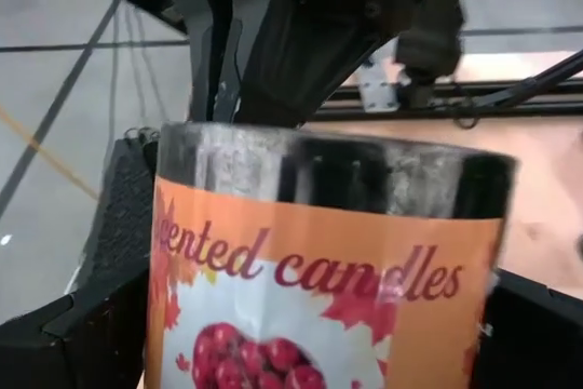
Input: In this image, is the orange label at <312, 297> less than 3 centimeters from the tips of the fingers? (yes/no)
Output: no
